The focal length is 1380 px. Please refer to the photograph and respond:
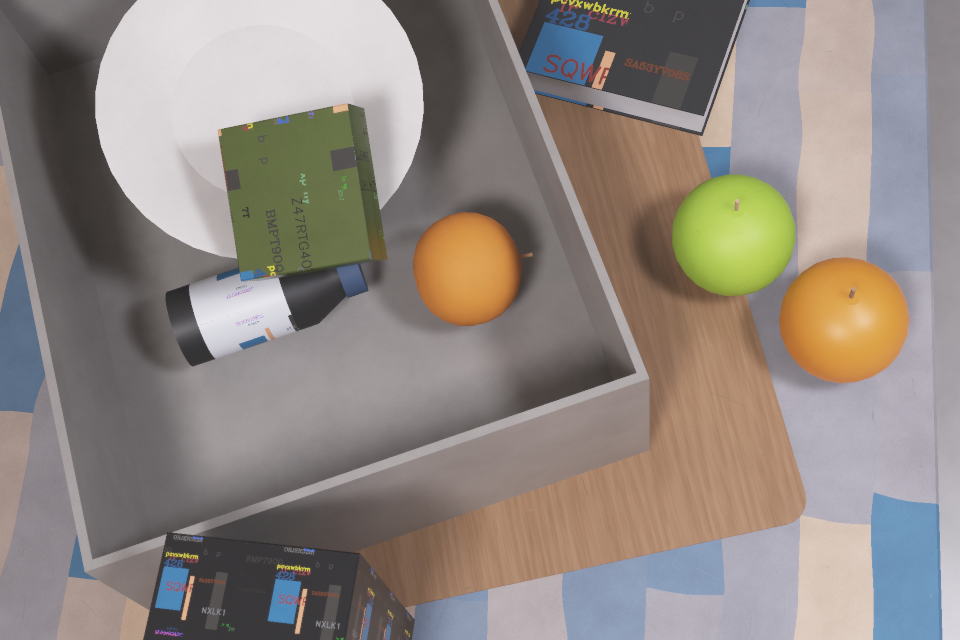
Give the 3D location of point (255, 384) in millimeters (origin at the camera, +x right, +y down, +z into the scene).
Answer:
(-138, 40, 848)

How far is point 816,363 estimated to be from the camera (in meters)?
0.773

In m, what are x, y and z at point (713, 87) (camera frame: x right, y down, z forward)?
(0.147, -0.146, 0.868)

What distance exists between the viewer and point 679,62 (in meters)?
0.878

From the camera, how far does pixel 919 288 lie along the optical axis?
32.61 inches

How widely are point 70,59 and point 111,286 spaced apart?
0.177 m

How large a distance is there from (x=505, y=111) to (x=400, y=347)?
17.7 centimetres

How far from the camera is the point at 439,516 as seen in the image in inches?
31.22

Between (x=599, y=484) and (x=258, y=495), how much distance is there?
20.2 cm

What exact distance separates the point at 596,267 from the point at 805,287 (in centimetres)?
13.2

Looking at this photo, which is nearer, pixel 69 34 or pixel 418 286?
pixel 418 286

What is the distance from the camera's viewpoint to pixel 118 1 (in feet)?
3.001

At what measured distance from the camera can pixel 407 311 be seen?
0.856m

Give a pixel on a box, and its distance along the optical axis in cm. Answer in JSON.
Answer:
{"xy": [302, 193], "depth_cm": 75.0}

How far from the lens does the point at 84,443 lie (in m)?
0.747

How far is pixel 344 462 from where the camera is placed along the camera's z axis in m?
0.822

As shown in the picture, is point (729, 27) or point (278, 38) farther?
point (729, 27)

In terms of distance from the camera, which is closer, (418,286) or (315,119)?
(315,119)
